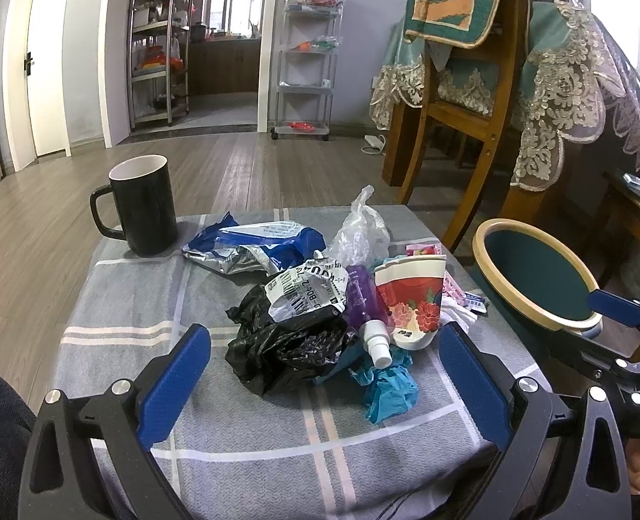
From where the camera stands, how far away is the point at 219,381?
217 mm

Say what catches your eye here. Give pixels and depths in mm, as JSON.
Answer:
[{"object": "purple bottle", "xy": [365, 308], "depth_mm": 232}, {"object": "black mug", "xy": [143, 204], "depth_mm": 288}]

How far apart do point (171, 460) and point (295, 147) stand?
4.903 feet

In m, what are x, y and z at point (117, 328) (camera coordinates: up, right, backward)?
(-0.074, -0.213, -0.236)

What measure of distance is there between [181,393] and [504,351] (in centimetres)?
31.2

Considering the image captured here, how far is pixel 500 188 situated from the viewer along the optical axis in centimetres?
128.9

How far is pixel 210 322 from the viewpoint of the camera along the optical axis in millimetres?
266

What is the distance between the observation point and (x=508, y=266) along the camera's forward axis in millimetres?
470

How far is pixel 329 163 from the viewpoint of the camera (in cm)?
128.7

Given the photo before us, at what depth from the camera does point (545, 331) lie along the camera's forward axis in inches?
10.22

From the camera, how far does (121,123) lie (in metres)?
1.54

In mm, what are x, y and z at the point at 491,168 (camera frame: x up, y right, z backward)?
(211, 400, -549)

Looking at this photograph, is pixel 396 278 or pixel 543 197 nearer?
pixel 396 278

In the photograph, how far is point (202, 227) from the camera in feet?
1.27

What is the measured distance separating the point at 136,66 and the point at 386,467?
262.9 cm

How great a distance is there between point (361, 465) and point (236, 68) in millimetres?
3667

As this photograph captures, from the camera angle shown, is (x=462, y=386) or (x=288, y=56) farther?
(x=288, y=56)

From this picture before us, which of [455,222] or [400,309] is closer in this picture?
[400,309]
